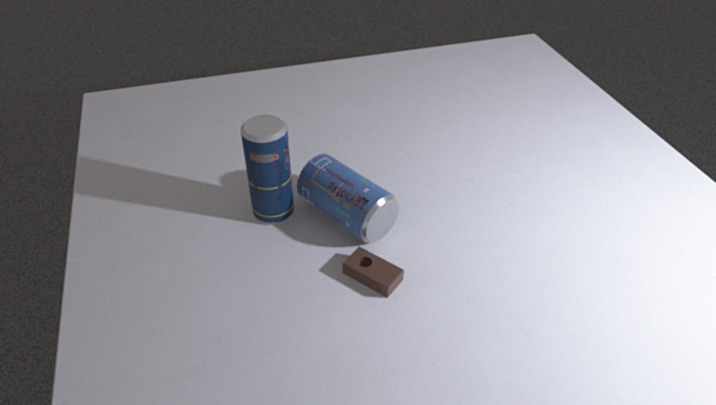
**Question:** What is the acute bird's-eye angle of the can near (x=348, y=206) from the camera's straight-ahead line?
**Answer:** 46°

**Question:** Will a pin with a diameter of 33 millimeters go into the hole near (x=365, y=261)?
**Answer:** no

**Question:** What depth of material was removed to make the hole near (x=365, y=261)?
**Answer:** 10 millimeters

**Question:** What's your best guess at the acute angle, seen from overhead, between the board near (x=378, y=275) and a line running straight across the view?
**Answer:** 35°

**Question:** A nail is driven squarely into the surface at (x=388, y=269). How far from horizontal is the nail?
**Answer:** 90°

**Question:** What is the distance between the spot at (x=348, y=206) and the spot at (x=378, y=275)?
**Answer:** 91 millimeters

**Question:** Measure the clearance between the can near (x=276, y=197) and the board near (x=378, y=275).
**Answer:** 108 millimeters

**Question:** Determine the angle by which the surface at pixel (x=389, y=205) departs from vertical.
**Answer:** 1°

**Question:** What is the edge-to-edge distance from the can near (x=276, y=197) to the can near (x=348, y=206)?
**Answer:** 6 millimeters

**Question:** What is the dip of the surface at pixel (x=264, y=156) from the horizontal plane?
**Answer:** 90°

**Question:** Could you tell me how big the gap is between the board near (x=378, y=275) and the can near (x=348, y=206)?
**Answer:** 10 millimeters

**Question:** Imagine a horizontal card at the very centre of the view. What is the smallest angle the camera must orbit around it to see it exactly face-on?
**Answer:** 48°

